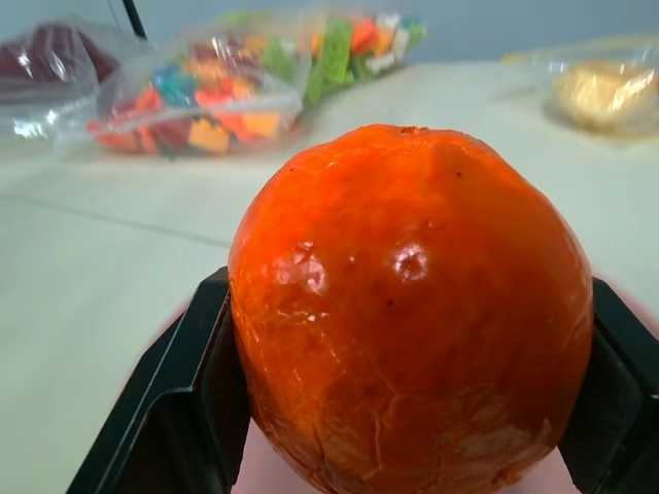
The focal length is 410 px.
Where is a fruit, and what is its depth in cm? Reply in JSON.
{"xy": [412, 309], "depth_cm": 5.4}
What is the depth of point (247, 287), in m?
0.063
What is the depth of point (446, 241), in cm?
5.5
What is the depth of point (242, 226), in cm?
7.1
